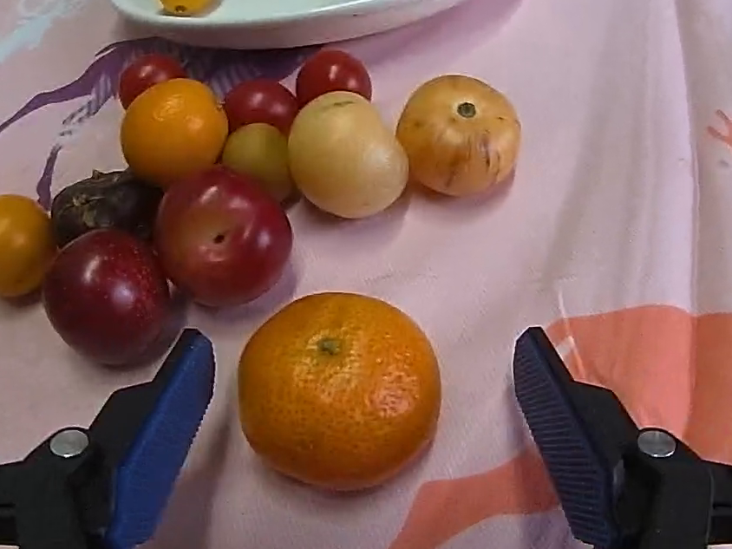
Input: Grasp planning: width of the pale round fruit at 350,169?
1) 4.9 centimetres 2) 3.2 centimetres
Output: 2
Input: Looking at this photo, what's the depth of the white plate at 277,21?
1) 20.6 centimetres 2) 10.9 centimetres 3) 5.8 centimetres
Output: 1
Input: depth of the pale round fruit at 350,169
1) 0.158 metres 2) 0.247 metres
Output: 1
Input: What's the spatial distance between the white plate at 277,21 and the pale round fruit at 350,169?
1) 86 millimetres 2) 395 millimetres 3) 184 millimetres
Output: 1
